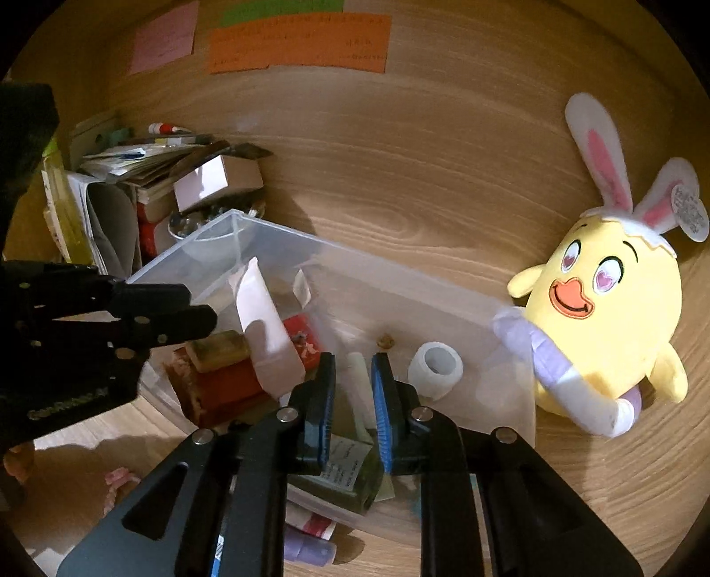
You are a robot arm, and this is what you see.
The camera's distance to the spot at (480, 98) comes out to 6.9 inches.
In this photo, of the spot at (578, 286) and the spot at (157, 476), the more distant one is the spot at (578, 286).
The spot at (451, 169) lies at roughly 8.9 inches from the camera.
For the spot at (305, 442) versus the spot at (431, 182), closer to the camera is the spot at (305, 442).
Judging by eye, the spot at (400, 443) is 2.7 inches from the camera.
